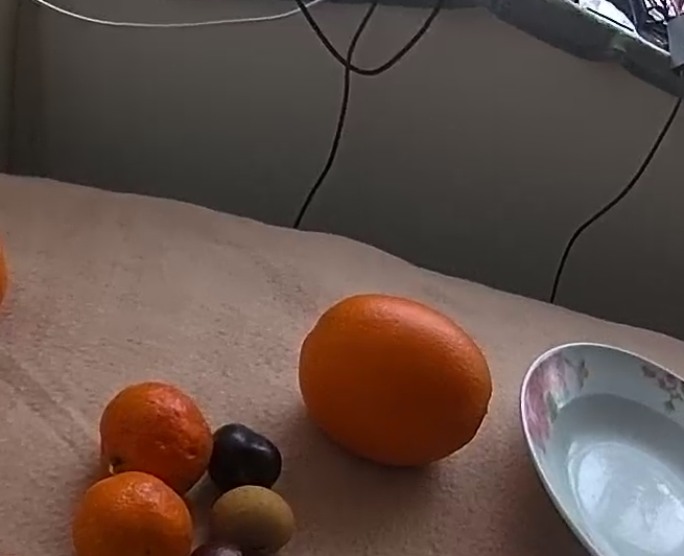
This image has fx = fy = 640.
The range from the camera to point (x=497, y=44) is 46.9 centimetres.
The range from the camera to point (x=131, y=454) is 18.9 centimetres.
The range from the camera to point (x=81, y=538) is 16.1 centimetres.
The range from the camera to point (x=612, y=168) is 51.8 centimetres.
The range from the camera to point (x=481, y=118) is 49.6 centimetres.
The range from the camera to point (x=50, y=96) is 48.2 centimetres.
